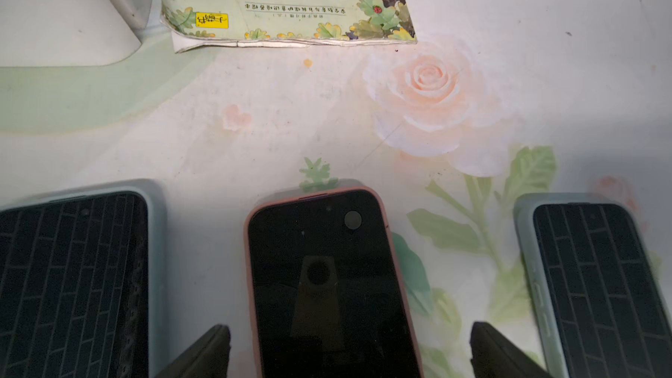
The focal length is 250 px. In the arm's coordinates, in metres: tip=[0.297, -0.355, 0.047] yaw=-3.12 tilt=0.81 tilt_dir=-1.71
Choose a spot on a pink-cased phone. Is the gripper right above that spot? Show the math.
Pink-cased phone: pixel (299, 198)
Spot straight below the gripper: (341, 317)
Offset right in the picture: about -0.023 m
Offset up in the picture: about 0.055 m
Picture right, in the arm's axes = (cos(yaw), sin(yaw)) = (cos(-3.12), sin(-3.12)) = (-1.000, -0.022)
Picture up, in the arm's axes = (-sin(yaw), cos(yaw)) = (0.022, -1.000)
Move = offset right * picture right + offset up * picture up = -0.023 * (-1.000, -0.022) + 0.055 * (0.022, -1.000) = (0.024, -0.054) m
Target = tip + move = (0.297, -0.355) + (0.024, -0.054) = (0.321, -0.409) m
Length of the move = sqrt(0.024^2 + (-0.054)^2) = 0.059 m
Lined up (within 0.02 m)? 0.059 >= 0.02, so no
